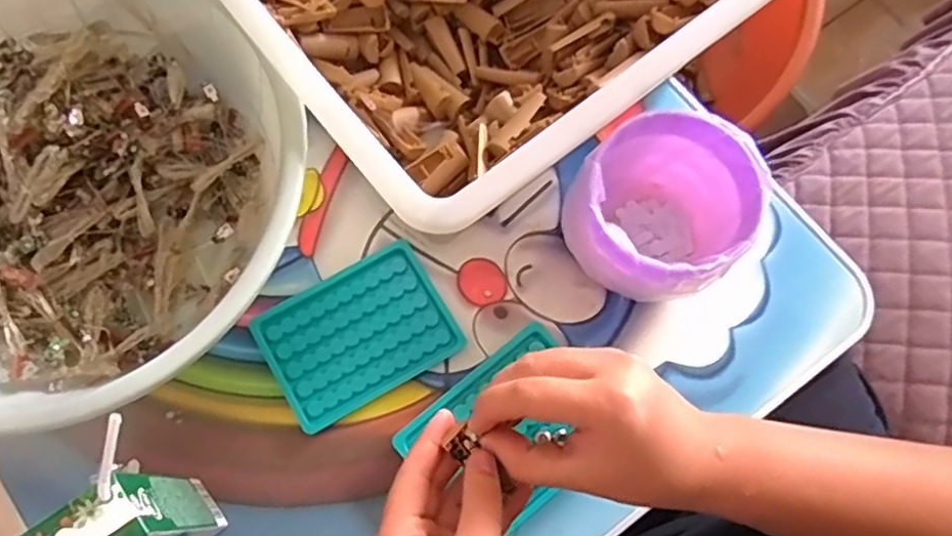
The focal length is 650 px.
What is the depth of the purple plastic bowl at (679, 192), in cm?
45.4
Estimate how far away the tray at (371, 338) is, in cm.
47.2
